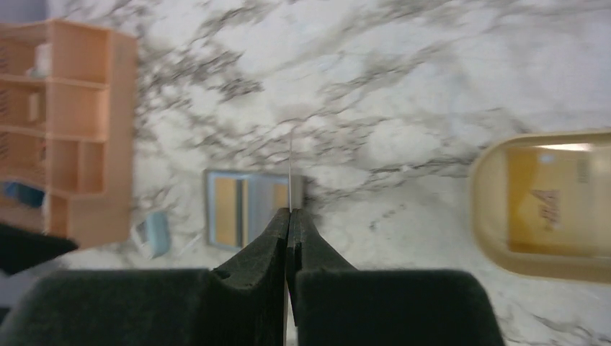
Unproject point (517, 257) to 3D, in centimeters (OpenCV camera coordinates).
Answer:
(16.7, 6.6, 24.7)

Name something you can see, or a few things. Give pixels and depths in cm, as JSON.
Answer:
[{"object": "card", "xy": [290, 169], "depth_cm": 35.7}, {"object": "tray", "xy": [485, 217], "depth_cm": 26.4}]

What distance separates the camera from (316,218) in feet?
1.133

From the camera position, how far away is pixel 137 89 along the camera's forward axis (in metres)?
0.484

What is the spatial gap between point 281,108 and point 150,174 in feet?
0.834

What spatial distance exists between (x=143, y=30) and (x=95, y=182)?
0.791 feet

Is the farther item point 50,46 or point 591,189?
point 50,46

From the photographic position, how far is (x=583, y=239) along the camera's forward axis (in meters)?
0.232

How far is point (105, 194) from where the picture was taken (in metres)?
0.469

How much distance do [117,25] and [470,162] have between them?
55.7 centimetres

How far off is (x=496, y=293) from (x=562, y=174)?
111 millimetres

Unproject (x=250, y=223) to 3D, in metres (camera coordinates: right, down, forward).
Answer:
(-0.069, 0.057, 0.374)

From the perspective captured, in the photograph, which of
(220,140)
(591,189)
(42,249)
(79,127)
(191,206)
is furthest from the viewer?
(79,127)

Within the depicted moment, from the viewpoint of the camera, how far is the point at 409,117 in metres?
0.292

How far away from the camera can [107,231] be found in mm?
482

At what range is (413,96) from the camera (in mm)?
289

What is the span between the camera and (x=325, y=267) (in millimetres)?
79

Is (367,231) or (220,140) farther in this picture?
(220,140)
